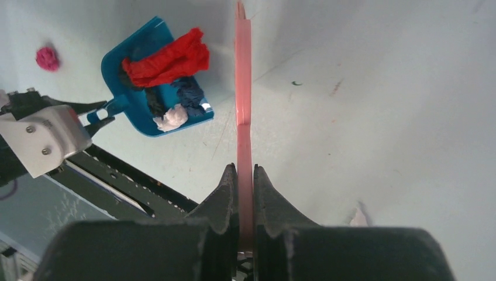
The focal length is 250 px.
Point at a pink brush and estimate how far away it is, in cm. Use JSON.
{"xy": [243, 88], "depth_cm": 15.0}
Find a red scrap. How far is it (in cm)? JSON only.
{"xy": [167, 58], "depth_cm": 27.0}
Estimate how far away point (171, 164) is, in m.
0.413
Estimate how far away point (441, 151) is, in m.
0.276
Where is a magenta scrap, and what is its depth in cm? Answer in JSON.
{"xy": [47, 57], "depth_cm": 39.4}
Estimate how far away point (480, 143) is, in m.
0.261
